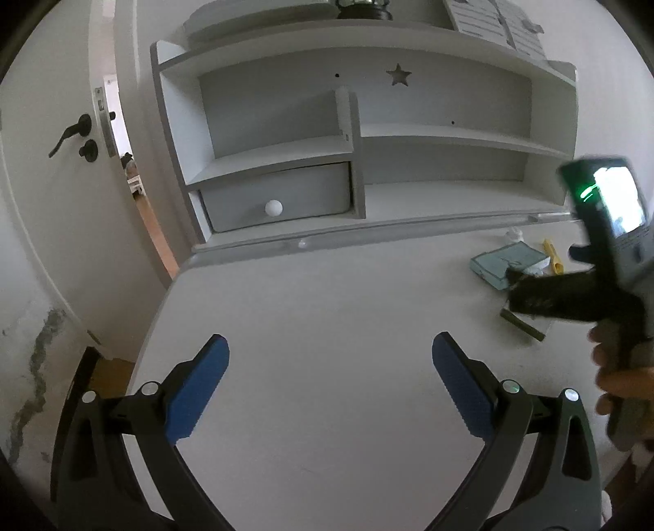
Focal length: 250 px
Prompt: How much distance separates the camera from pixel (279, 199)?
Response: I'd say 0.370 m.

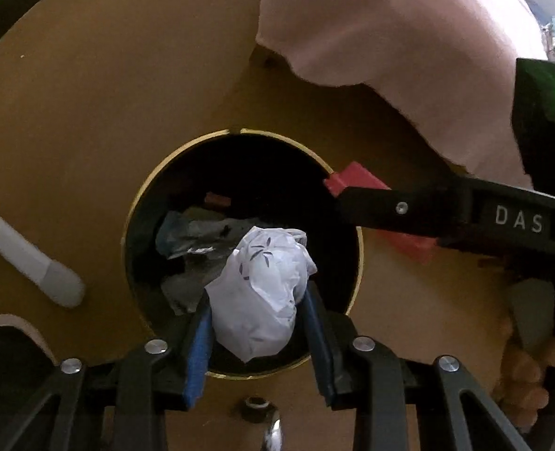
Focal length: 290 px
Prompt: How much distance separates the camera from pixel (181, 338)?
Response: I'd say 0.082 m.

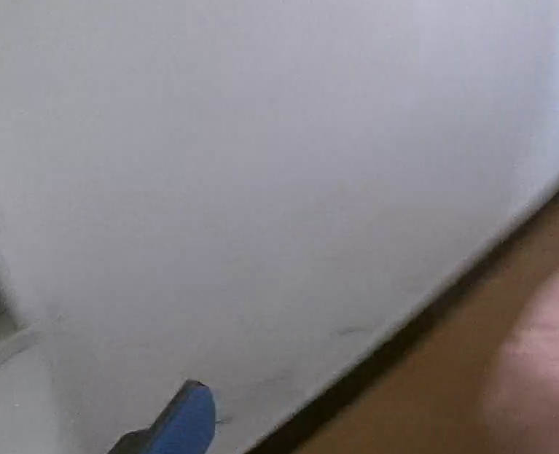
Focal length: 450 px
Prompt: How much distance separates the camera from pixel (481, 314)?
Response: I'd say 1.174 m.

